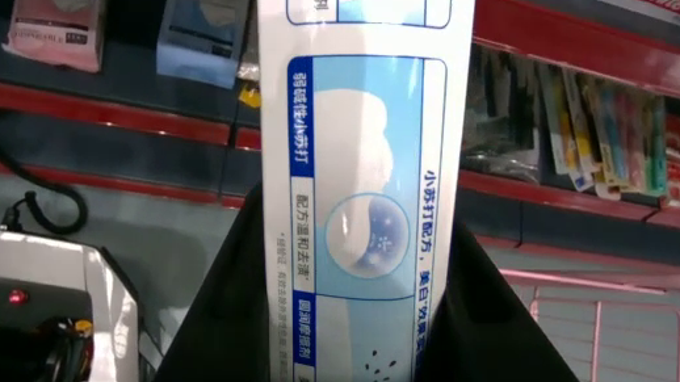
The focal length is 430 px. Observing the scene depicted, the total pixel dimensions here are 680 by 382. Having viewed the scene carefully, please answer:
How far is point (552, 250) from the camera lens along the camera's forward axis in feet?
4.22

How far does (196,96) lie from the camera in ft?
2.15

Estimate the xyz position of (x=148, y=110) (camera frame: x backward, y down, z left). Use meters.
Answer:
(-0.640, -0.121, 0.293)

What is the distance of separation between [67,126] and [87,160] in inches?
3.42

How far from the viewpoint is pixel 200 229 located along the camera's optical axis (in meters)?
1.09

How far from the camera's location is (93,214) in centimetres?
102.2

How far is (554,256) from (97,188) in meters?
1.27

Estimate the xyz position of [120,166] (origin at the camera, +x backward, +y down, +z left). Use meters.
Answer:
(-0.957, -0.057, 0.509)

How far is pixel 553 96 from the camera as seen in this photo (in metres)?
0.81

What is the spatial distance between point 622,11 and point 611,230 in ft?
3.76

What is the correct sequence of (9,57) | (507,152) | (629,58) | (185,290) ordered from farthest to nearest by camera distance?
1. (185,290)
2. (507,152)
3. (9,57)
4. (629,58)

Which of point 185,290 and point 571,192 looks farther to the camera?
point 185,290

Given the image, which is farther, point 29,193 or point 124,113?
point 29,193

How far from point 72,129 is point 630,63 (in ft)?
3.31

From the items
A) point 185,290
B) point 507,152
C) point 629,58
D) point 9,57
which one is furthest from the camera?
point 185,290

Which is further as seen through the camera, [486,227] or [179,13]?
[486,227]

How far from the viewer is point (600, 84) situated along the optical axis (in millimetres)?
843

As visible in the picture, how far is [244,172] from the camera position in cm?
102.9

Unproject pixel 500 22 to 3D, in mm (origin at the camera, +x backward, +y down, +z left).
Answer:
(-349, -129, -122)

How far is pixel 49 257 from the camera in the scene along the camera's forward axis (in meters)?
0.80

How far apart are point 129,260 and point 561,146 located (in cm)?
98.4

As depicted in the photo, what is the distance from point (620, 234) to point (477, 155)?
33.72 inches

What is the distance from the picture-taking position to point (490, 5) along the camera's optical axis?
0.34 m
